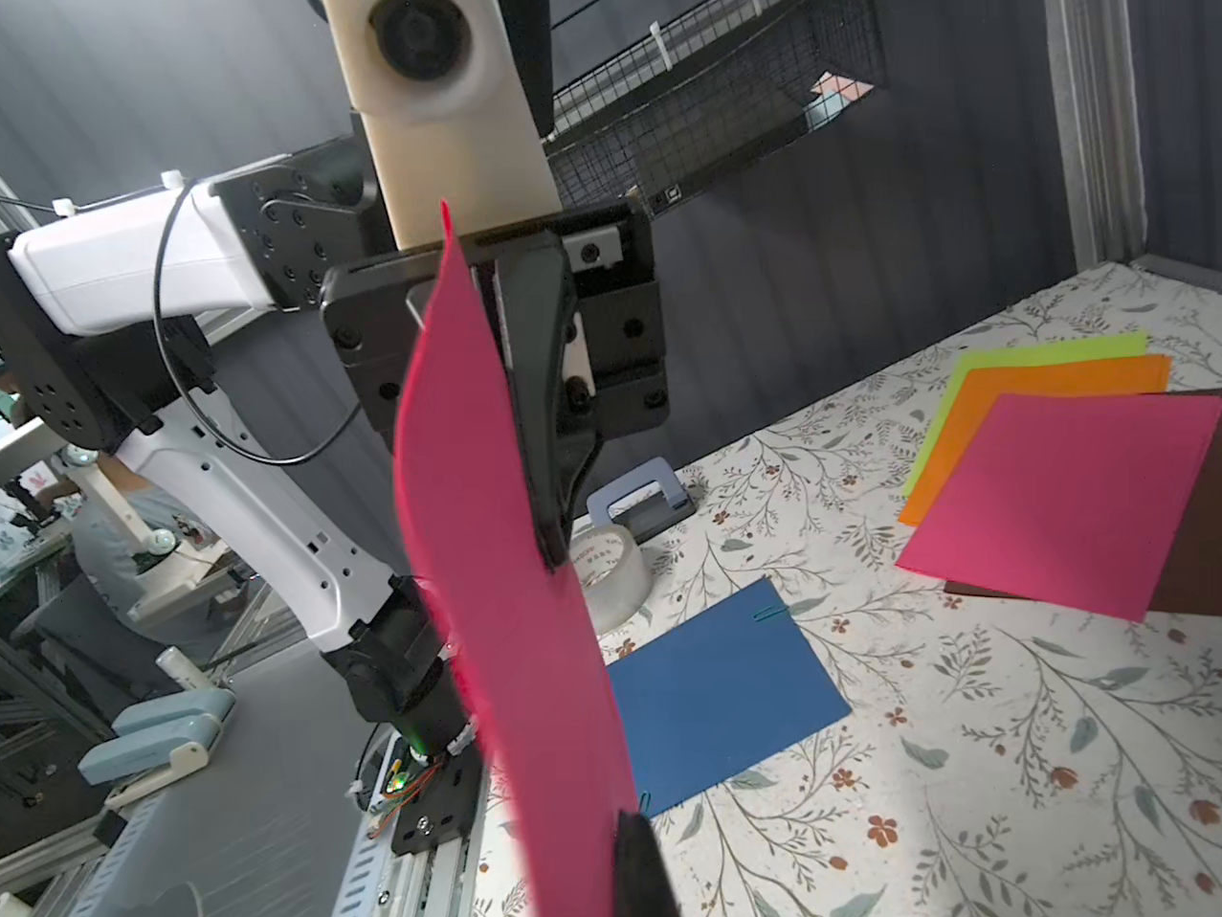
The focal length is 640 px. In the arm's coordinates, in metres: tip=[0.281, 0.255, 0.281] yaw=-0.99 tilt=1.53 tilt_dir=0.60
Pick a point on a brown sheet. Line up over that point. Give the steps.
Brown sheet: at (1206, 561)
Spot straight below the gripper: (623, 854)
Offset right in the image ~ 0.254 m
Offset up in the image ~ 0.252 m
Image right, in the arm's axes = (cos(yaw), sin(yaw)) = (cos(-0.99), sin(-0.99)) = (0.549, -0.836)
Image up, in the arm's axes = (-sin(yaw), cos(yaw)) = (0.836, 0.549)
Move = offset right * image right + offset up * image up = 0.254 * (0.549, -0.836) + 0.252 * (0.836, 0.549) = (0.350, -0.074) m
Target = tip + move = (0.281, 0.255) + (0.350, -0.074) = (0.631, 0.181) m
Distance to move = sqrt(0.350**2 + (-0.074)**2) = 0.358 m
Lined up before moving (within 0.02 m)? 0.358 >= 0.02, so no
